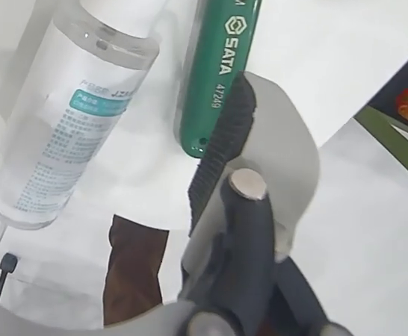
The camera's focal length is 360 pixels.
For this image, determine the depth of the spray bottle at 84,72. Use centimetres. Round it.
approx. 11 cm

Work out whether pixel 360,140 or pixel 403,61 is the more distant one.
pixel 360,140

Could you tell me how far apart pixel 398,328 and the spray bottle at 84,72 really are, in centimetres? Round it.
approx. 192 cm

What's the camera depth reading for pixel 378,158, in centimetres? Round it.
approx. 115 cm

Between pixel 122,207 and pixel 378,158, what's the distance, in centimetres? Round it.
approx. 108 cm

How far away from the viewer does pixel 122,207 sit, in centimetres? Round it.
approx. 20 cm

Less than 300 cm from the camera: is that where pixel 392,226 is? (yes/no)
yes

